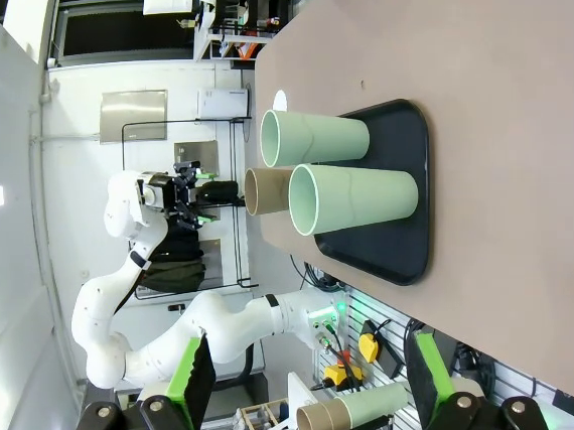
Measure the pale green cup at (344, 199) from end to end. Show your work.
Physical size ≈ 17.2 cm
Edge pixels: (289, 199), (417, 199)
Apparent size = 417 - 289 = 128 px
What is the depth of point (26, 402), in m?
2.501
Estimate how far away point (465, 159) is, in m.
0.392
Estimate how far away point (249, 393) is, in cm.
492.6
